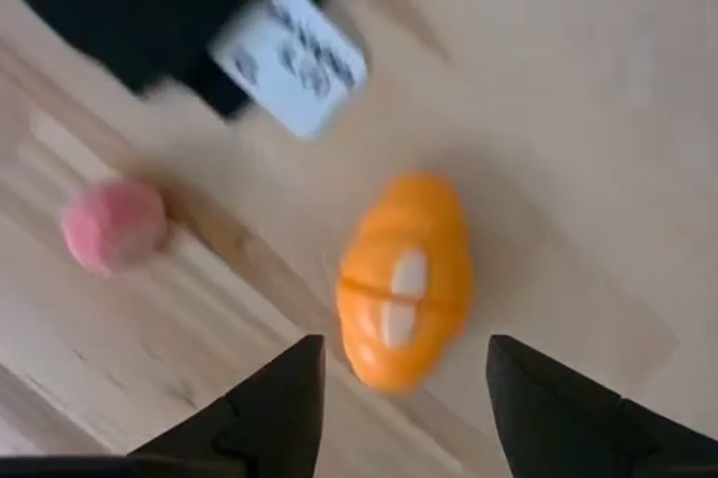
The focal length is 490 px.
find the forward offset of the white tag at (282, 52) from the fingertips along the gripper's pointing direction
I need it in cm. about 8.2 centimetres
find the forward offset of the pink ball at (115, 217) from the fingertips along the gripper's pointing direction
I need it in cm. about 5.1 centimetres
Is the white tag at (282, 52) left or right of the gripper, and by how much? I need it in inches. 1.6 inches to the left
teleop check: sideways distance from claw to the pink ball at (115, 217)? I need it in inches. 3.5 inches to the left
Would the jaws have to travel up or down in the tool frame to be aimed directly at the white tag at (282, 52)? up
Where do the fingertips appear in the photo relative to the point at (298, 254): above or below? below
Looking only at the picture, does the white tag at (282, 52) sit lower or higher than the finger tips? higher
